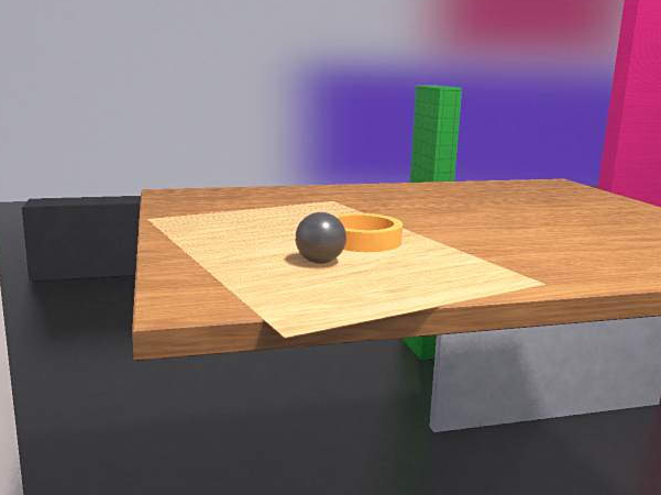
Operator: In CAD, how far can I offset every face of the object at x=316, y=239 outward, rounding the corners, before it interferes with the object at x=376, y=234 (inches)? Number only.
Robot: 1.2
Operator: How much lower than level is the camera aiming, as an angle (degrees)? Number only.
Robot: 16
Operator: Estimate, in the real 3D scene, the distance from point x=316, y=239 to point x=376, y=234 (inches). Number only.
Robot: 4.0
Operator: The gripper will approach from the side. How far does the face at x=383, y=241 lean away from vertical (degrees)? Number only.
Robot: 0
